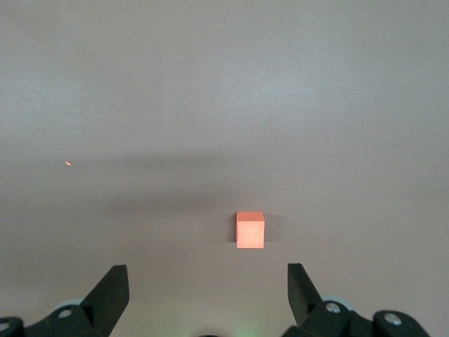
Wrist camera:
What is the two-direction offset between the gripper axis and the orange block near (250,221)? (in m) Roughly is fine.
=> 0.07 metres to the right and 0.10 metres down.
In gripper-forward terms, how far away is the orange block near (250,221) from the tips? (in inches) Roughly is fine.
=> Roughly 16 inches.
